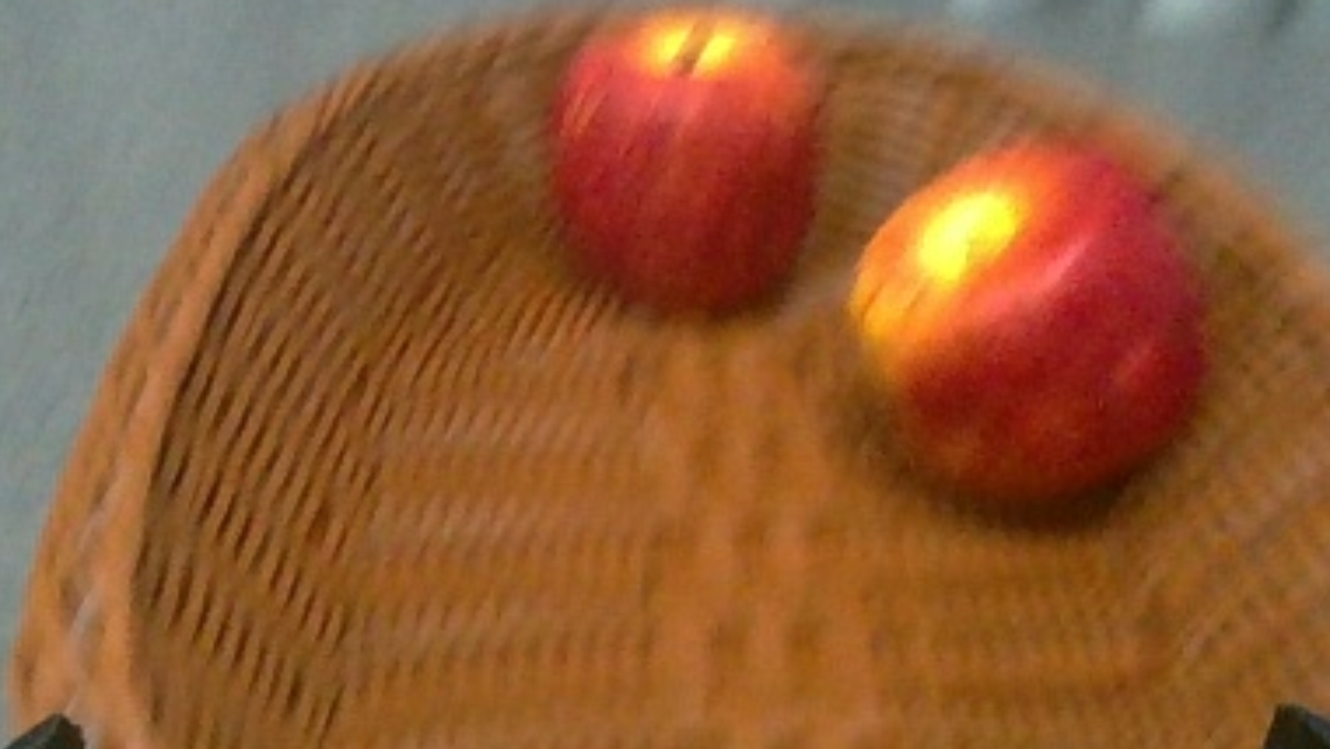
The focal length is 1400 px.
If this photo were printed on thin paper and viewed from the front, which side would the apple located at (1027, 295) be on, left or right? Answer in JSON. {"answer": "right"}
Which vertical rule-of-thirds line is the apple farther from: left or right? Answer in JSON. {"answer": "left"}
